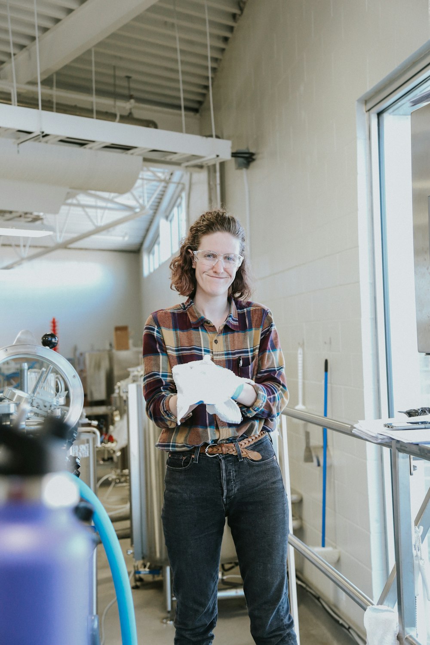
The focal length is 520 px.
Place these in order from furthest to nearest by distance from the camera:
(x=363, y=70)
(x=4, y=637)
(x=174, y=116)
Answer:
1. (x=174, y=116)
2. (x=363, y=70)
3. (x=4, y=637)

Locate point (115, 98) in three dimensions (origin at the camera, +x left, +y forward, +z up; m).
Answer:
(0.85, 4.44, 1.90)

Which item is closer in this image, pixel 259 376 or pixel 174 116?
pixel 259 376

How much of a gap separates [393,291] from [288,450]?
145 cm

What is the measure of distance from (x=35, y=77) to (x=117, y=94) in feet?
3.58

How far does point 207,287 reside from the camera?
3.97 feet

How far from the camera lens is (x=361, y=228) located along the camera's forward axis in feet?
7.20

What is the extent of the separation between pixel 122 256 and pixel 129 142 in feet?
28.6

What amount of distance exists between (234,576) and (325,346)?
126 centimetres

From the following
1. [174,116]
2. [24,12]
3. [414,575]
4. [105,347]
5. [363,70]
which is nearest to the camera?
[414,575]

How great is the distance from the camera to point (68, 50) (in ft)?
10.9

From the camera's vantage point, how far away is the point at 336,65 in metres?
2.33

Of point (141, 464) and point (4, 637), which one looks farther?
point (141, 464)

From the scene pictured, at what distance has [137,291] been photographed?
1207 centimetres

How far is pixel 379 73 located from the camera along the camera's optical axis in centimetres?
197

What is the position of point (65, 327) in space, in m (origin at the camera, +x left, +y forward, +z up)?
(3.15, 11.00, -0.11)

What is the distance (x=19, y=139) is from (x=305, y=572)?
9.83 feet

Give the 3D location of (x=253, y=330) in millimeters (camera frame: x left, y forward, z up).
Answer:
(-90, 1224, -19)

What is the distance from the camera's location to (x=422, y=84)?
1.89 m

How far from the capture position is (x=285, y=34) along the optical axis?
2.95 metres

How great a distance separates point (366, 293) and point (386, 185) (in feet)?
1.50

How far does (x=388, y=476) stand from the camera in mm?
2141
